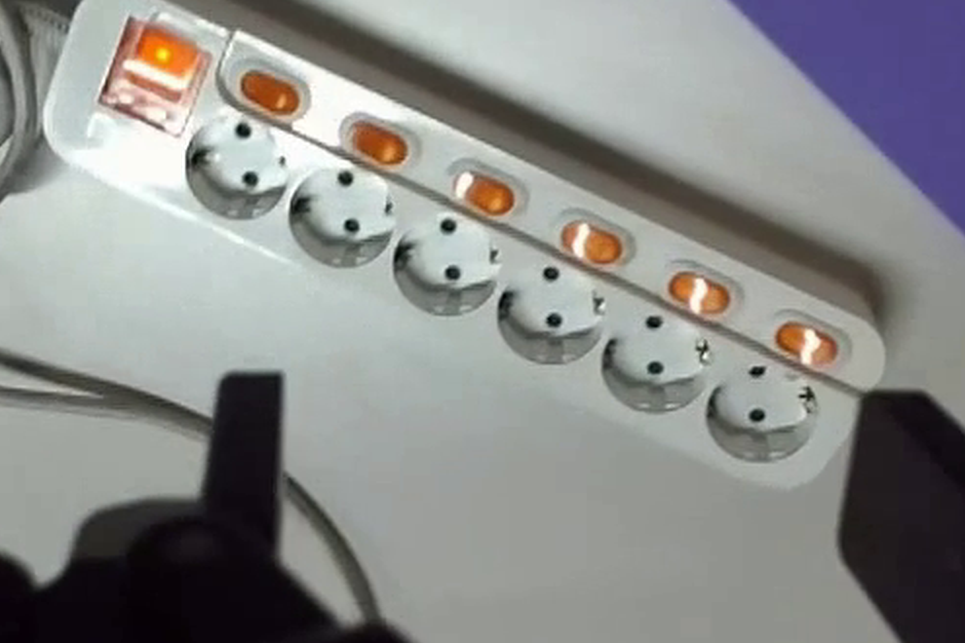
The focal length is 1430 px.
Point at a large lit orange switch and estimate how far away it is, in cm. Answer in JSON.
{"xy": [154, 73], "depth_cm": 50.9}
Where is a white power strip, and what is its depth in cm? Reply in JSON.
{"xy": [501, 244], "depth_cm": 51.1}
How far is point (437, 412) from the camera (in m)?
0.585
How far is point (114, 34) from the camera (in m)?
0.505
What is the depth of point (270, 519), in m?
0.131
